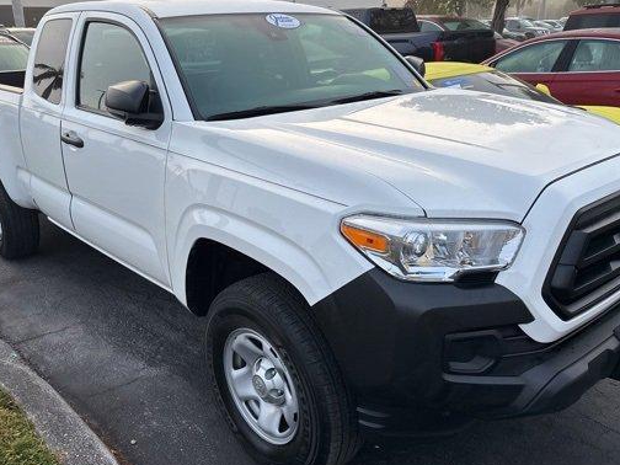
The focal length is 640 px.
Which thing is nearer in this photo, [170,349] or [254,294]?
[254,294]

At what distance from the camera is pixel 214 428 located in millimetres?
3140

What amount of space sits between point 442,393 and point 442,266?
1.37 ft

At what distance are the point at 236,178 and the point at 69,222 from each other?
6.36 feet

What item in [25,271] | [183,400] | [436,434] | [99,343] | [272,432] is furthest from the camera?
[25,271]

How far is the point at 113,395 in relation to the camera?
11.2ft

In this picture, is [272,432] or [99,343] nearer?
[272,432]

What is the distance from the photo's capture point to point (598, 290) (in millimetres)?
2336

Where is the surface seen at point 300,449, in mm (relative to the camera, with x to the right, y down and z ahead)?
(-36, 848, 2514)

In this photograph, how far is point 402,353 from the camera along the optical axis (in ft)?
6.79

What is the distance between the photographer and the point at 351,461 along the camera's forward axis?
2.88 m

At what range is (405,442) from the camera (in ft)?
7.51

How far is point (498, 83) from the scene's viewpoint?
6.24 m

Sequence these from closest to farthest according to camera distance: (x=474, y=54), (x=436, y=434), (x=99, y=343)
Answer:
(x=436, y=434), (x=99, y=343), (x=474, y=54)

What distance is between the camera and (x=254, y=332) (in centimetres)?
259

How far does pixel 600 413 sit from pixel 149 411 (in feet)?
7.40

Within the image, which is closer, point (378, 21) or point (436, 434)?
point (436, 434)

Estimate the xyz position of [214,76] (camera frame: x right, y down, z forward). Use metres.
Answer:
(-0.47, -0.76, 3.13)

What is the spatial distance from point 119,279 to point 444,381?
11.2ft

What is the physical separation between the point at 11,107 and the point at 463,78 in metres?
4.10

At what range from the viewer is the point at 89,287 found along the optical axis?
15.7 ft

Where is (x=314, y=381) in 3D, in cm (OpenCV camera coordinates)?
(2, 54, 231)

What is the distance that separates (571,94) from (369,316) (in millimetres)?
6672
